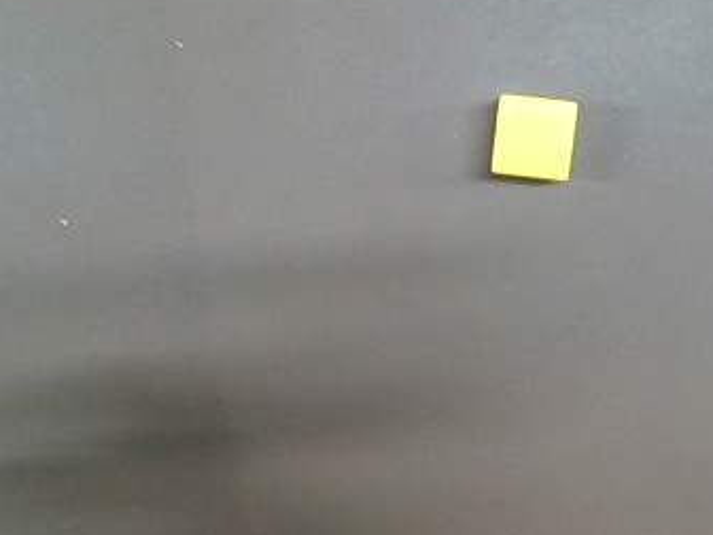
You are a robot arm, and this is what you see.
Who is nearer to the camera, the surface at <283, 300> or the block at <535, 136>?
the block at <535, 136>
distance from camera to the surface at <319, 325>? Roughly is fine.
approx. 62 cm
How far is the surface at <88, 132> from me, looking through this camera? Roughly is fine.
approx. 62 cm
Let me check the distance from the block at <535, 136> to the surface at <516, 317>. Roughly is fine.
approx. 14 cm
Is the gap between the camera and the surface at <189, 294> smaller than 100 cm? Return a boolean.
true
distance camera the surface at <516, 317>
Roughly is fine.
approx. 59 cm
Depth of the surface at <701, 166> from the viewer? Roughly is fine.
approx. 55 cm
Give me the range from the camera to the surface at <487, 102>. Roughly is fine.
approx. 57 cm
